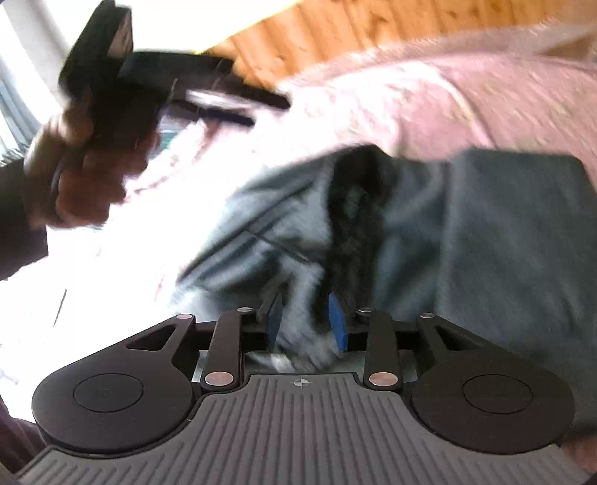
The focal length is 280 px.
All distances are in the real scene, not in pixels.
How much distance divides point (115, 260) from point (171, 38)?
57.4 centimetres

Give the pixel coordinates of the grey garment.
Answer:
(466, 243)

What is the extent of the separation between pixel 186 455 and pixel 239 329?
0.049 metres

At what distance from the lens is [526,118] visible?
0.840ft

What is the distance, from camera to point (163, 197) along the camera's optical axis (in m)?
0.563

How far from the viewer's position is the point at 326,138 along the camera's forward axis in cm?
40.6

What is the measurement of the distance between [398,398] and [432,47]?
2.082 ft

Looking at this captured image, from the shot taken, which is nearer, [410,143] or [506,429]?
[506,429]

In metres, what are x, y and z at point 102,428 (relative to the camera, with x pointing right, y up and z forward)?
(-0.041, -0.037, 0.036)

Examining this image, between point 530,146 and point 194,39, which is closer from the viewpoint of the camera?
point 530,146

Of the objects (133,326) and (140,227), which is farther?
(140,227)

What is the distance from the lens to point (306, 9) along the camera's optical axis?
1.407ft

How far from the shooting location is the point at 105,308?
0.385 metres

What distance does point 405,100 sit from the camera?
0.391m

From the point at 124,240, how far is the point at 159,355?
585 millimetres

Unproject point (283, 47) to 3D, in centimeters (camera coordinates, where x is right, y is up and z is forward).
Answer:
(-4.7, 44.6, 51.0)

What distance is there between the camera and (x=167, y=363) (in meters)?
0.061

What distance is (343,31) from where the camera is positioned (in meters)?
0.457
